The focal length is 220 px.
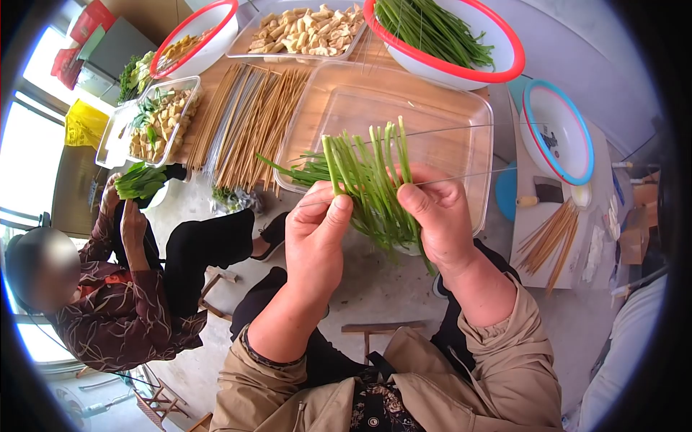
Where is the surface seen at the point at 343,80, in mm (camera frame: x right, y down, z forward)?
(15, -277, 430)

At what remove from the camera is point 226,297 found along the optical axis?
877 mm

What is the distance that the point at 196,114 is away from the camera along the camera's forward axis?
19.13 inches

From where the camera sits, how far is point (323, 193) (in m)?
0.22

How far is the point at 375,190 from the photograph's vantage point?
20.4cm

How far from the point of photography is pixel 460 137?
372mm

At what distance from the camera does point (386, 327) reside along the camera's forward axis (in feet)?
2.51

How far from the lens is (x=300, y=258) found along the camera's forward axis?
21.3 cm

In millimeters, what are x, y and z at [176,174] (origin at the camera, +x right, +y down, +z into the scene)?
(-697, -144, 777)

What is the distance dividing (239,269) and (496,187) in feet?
3.80

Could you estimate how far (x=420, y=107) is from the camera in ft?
1.30

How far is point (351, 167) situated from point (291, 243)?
0.10 metres

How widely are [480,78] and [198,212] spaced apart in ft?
4.00

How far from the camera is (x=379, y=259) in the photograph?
81.9 cm

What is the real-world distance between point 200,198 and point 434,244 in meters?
1.12

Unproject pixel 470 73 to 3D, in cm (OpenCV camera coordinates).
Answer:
(22.6, -22.7, 27.4)
